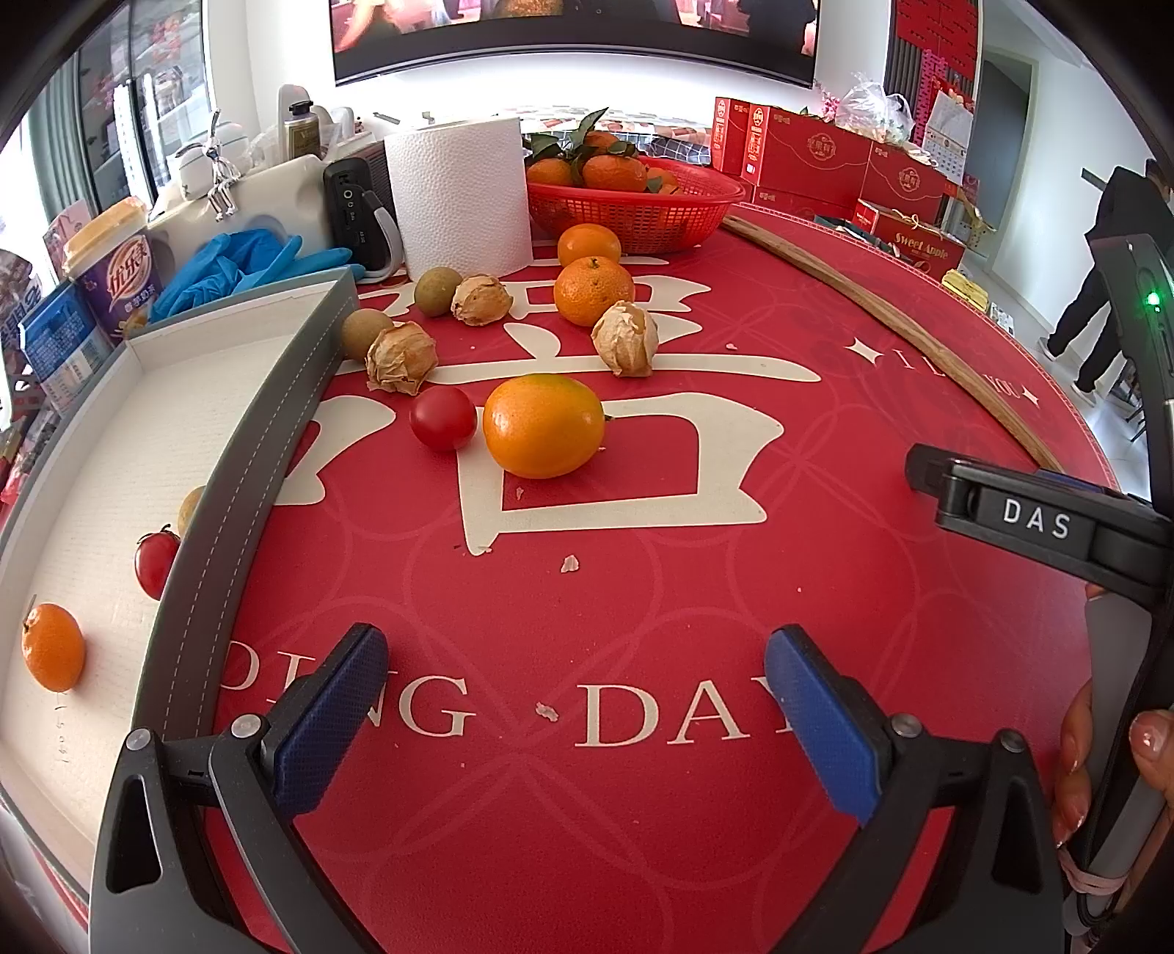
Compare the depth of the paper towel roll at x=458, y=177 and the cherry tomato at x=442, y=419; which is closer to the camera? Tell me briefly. The cherry tomato.
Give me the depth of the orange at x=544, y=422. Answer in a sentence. I'd estimate 5.0 in.
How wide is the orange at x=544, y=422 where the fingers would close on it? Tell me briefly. Approximately 1.4 in.
